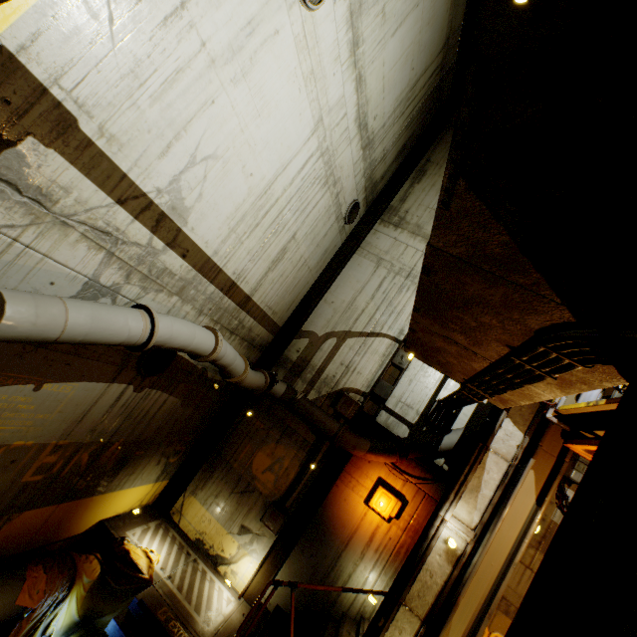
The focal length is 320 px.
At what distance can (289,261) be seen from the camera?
850 centimetres

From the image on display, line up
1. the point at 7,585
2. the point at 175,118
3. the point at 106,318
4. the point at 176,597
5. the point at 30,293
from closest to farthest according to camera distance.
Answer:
the point at 30,293, the point at 106,318, the point at 175,118, the point at 7,585, the point at 176,597

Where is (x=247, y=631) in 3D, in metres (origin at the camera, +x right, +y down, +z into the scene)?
(-1.41, 6.22, 6.33)

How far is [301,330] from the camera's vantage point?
10.2 m

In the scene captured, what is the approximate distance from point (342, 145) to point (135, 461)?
9.00m

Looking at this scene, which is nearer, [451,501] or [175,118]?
[175,118]

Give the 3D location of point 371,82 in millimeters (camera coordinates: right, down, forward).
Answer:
(1247, -5535, 7457)

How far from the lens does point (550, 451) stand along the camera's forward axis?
18.5ft

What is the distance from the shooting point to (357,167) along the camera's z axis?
897 centimetres

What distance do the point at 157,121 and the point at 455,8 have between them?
32.1ft

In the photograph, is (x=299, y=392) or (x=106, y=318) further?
(x=299, y=392)

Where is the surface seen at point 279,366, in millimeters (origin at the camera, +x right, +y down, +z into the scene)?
(-1229, 1509, 9953)

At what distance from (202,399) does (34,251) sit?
5.59 metres

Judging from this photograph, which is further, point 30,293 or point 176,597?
point 176,597

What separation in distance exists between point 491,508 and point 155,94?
8.04 meters

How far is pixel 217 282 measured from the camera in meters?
6.60

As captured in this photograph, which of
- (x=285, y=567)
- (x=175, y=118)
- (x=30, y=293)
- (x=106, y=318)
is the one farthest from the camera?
(x=285, y=567)

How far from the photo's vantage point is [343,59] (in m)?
6.31

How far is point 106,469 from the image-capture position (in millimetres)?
6742

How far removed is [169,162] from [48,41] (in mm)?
1628

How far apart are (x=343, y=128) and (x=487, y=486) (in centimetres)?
805

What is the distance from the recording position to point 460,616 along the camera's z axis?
5152mm

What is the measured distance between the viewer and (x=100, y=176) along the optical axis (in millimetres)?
3885
